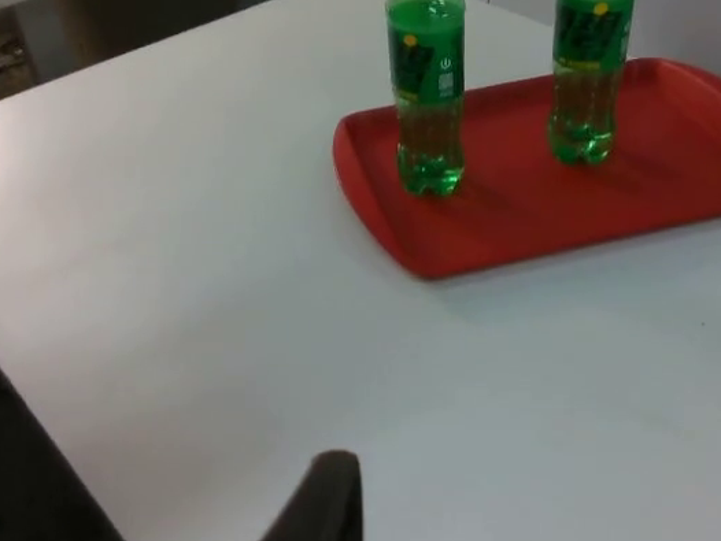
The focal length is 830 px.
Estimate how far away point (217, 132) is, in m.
0.837
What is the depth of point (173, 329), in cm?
62.2
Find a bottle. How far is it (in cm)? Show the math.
Position in the image: (424, 4)
Opposite edges: (391, 60), (462, 60)
Span in pixels = 462 − 391 = 71 px
Actual span ≈ 5.5 cm
Depth = focal length × actual span ÷ span in pixels = 830 × 5.5 ÷ 71 = 64.3 cm
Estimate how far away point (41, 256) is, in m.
0.699
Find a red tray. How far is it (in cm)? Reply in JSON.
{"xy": [698, 152], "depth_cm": 74.7}
